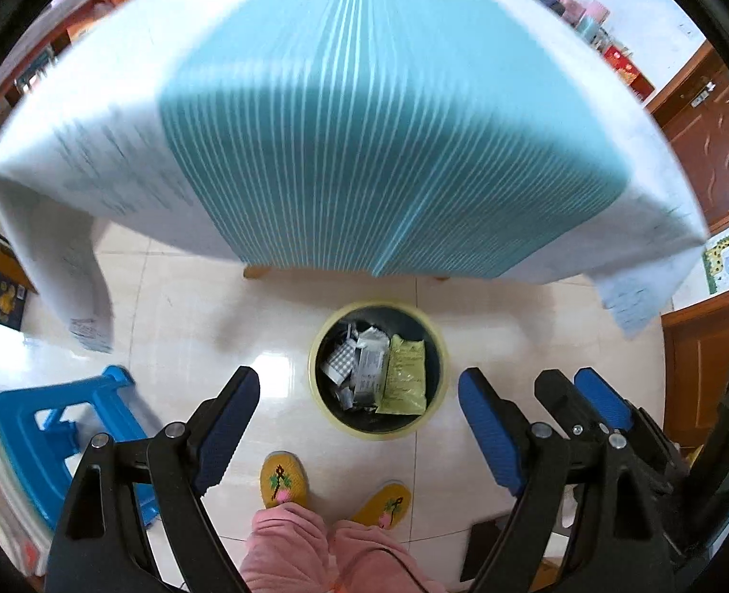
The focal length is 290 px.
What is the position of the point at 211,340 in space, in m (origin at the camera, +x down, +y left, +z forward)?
(0.124, 0.422, 0.726)

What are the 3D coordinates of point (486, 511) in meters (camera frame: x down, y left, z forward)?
(0.692, -0.392, 0.695)

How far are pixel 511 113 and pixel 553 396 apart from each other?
142 mm

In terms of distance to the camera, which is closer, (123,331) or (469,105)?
(469,105)

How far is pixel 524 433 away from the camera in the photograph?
0.257 ft

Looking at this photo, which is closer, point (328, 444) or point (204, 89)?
point (204, 89)

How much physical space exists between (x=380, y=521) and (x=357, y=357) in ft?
1.505

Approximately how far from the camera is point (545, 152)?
0.356 ft

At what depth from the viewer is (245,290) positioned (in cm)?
78.0

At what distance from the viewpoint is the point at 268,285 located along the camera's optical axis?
2.609 ft

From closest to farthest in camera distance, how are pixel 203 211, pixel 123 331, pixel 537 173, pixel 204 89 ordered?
pixel 204 89 < pixel 537 173 < pixel 203 211 < pixel 123 331

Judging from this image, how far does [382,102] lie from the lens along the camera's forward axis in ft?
0.312

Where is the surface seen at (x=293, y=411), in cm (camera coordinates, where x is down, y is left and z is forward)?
(30.3, 18.5, 71.7)

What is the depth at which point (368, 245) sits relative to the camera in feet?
0.685

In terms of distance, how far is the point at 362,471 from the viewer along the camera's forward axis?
0.696 meters

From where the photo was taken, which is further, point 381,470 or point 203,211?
point 381,470

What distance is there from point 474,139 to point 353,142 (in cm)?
5.2

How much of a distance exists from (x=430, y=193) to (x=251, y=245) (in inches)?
5.51

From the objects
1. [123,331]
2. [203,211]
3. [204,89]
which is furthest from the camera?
[123,331]

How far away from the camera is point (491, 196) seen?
0.142m

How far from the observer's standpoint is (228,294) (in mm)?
768

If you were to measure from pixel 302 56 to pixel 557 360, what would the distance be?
3.674 ft

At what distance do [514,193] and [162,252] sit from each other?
0.952 meters
